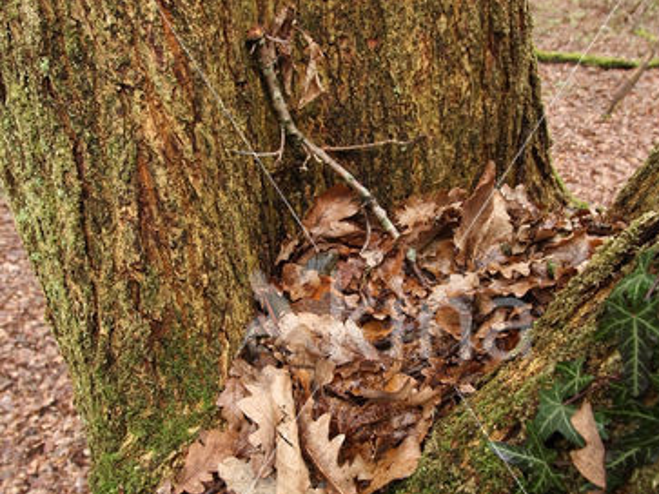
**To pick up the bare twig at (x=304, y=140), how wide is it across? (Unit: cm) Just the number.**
0.9

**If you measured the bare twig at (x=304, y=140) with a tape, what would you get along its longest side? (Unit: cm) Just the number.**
20.8

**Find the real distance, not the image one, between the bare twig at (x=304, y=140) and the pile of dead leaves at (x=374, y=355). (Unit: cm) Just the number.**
20.7

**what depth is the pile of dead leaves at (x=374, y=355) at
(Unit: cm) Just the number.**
61.2

